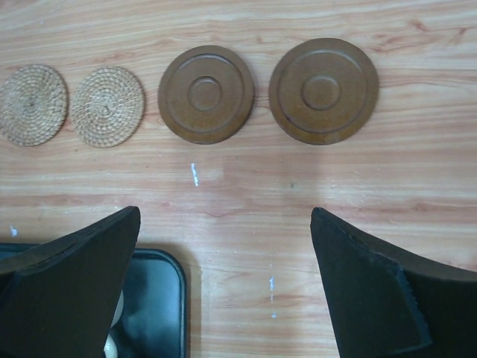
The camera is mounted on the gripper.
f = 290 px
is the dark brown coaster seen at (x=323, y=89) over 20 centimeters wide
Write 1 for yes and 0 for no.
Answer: 0
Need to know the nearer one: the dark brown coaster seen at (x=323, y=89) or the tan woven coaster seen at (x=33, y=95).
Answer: the dark brown coaster
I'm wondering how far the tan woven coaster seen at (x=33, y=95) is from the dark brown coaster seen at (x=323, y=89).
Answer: 358 millimeters
